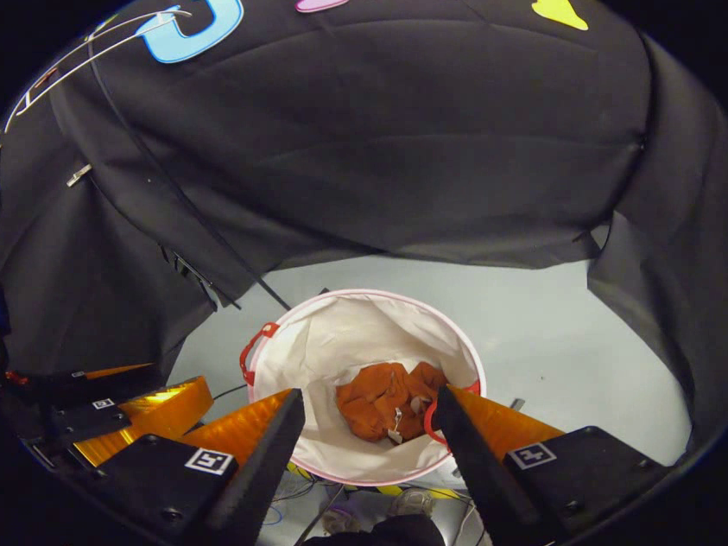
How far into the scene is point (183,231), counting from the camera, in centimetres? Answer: 86.0 cm or so.
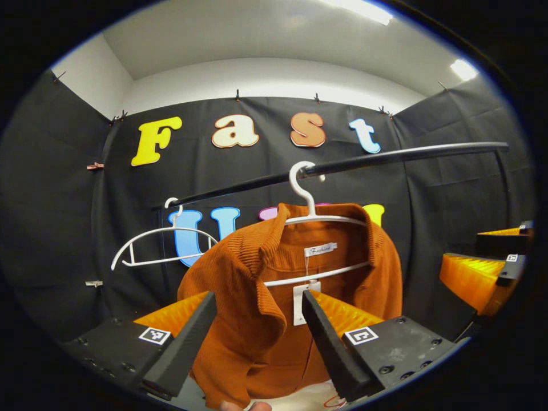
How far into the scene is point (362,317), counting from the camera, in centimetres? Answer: 8.5 cm or so.
